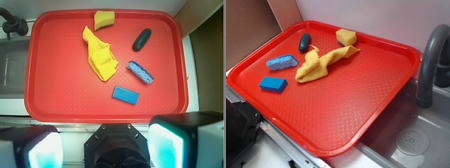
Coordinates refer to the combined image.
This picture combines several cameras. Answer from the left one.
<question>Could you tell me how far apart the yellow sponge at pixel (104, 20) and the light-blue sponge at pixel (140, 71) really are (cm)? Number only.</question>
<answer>16.2</answer>
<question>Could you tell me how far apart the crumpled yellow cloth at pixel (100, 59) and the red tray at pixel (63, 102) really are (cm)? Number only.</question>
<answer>13.9</answer>
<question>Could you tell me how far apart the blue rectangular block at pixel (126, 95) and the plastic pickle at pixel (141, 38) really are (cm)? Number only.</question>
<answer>15.0</answer>
